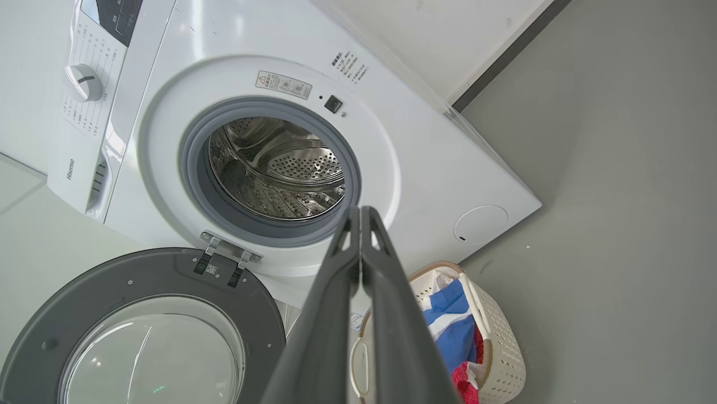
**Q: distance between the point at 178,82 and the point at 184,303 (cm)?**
It comes to 41.2 cm.

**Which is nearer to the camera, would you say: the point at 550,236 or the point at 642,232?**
The point at 642,232 is the nearer one.

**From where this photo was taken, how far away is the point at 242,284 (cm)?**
Estimated at 61.2 cm.

